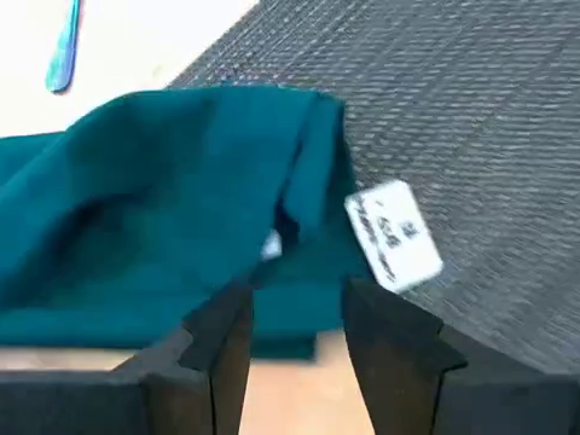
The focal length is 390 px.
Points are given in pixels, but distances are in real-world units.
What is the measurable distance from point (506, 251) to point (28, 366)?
0.841ft

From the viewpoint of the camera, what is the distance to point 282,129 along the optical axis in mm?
203

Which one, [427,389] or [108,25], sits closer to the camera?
[427,389]

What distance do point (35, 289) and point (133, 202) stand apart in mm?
72

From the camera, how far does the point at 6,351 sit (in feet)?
0.66

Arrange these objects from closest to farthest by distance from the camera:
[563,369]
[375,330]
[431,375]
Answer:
[431,375] < [375,330] < [563,369]

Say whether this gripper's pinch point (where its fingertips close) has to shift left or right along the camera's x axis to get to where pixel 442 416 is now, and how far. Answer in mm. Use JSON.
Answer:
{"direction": "right", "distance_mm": 21}

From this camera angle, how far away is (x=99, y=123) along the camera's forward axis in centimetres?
19.0

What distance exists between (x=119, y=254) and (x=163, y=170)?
2.04 inches

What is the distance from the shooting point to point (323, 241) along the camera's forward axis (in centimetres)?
20.3

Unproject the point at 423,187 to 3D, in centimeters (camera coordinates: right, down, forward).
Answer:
(6.9, -1.5, 20.9)

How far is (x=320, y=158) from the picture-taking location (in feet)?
0.66

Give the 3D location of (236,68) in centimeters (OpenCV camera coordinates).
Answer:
(-3.2, -8.7, 22.7)

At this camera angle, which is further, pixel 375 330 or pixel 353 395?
pixel 353 395

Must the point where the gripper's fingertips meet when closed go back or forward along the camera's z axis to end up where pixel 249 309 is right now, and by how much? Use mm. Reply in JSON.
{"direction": "back", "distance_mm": 21}

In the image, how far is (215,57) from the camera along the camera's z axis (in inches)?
9.02

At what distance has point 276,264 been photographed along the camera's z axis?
202 millimetres

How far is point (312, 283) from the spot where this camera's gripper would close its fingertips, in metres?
0.09

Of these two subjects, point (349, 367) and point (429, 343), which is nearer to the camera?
point (429, 343)

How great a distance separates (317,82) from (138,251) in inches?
5.38

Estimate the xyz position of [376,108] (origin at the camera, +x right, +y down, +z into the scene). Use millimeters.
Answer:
(47, -60, 219)

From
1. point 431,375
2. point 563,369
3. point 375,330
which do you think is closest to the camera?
point 431,375

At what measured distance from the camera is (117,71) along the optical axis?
0.758 feet

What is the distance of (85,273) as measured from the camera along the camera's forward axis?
0.21m

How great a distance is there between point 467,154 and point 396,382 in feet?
0.55

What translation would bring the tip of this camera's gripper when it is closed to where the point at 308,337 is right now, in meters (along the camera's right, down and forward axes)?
(0.007, 0.040, 0.085)

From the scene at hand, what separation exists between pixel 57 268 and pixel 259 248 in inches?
4.43
